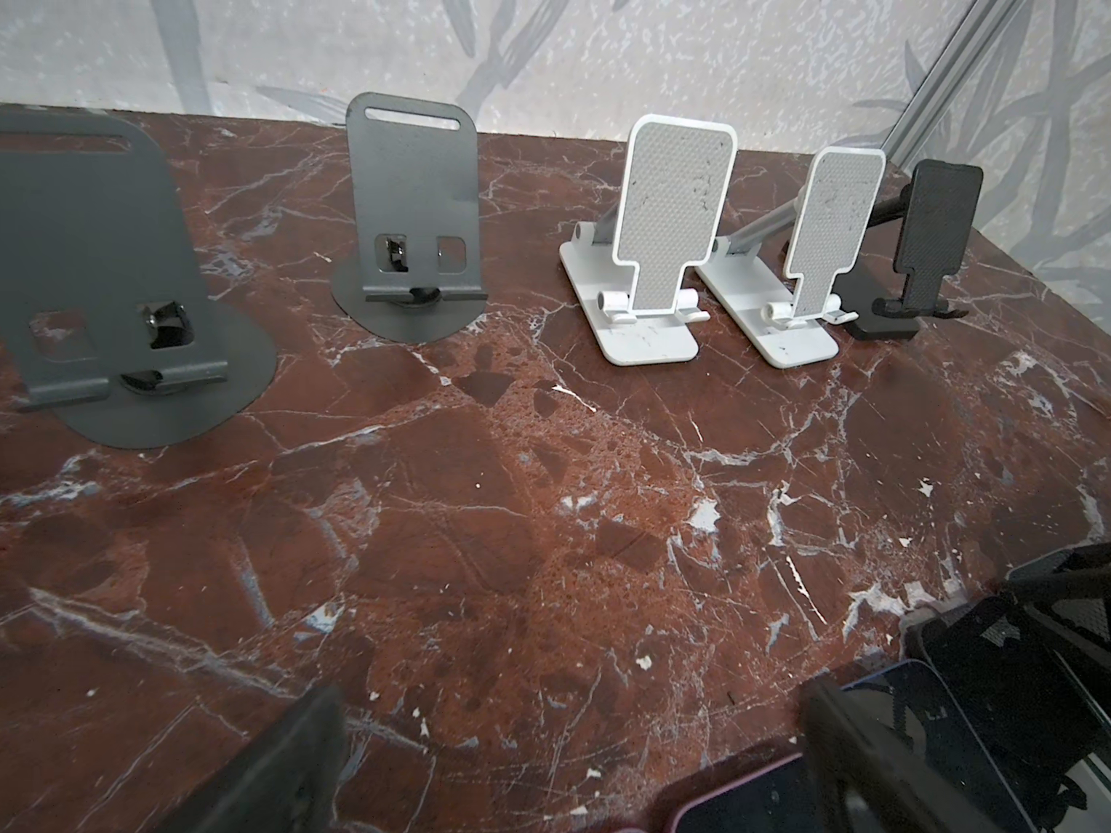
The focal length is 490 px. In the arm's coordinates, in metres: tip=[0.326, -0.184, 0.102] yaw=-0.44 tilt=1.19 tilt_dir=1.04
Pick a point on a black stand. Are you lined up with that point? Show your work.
Black stand: at (938, 201)
Spot straight below the gripper: (511, 782)
Error right in the picture ≈ 0.255 m
Error up in the picture ≈ 0.309 m
Picture right, in the arm's axes = (cos(yaw), sin(yaw)) = (cos(-0.44), sin(-0.44)) = (0.905, -0.426)
Picture up, in the arm's axes = (-sin(yaw), cos(yaw)) = (0.426, 0.905)
Move = error right · picture right + error up · picture up = 0.255 · (0.905, -0.426) + 0.309 · (0.426, 0.905) = (0.362, 0.171) m
Target = tip + move = (0.326, -0.184) + (0.362, 0.171) = (0.688, -0.013) m
Distance to move = √(0.362² + 0.171²) = 0.400 m
Lined up (within 0.02 m)? 0.400 ≥ 0.02, so no
